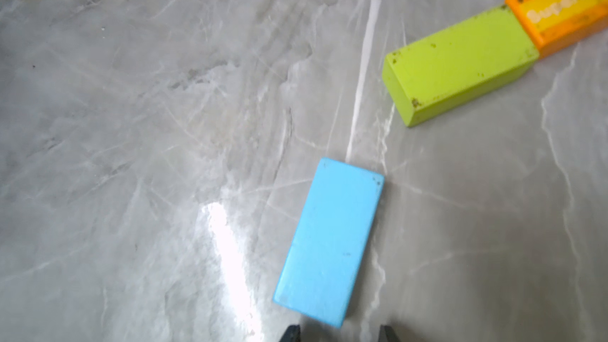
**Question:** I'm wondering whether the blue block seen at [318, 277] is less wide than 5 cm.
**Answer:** yep

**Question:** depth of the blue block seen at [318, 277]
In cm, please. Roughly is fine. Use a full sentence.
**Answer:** Seen from the camera, the blue block seen at [318, 277] lies at a depth of 9 cm.

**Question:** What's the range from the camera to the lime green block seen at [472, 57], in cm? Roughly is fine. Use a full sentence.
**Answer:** The range from the camera to the lime green block seen at [472, 57] is 11 cm.

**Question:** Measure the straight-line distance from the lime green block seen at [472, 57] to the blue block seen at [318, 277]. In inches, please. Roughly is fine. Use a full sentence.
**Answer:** The estimated distance from the blue block seen at [318, 277] to the lime green block seen at [472, 57] is 4 in.

